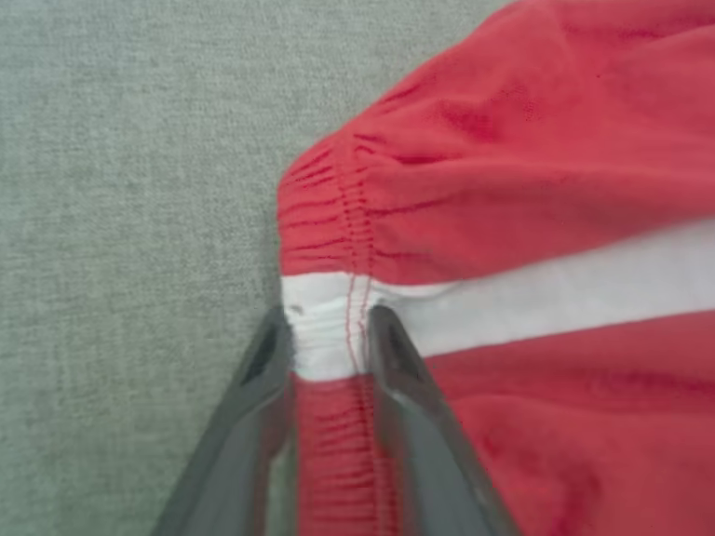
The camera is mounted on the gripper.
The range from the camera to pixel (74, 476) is 3 inches.
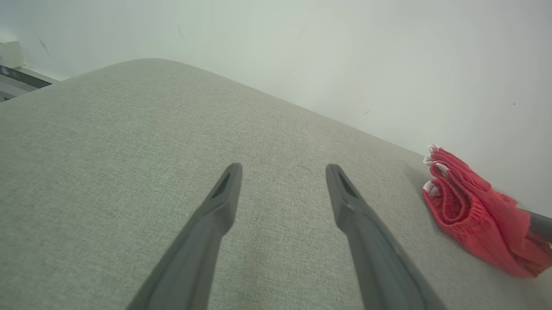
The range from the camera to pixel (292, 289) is 7 inches.
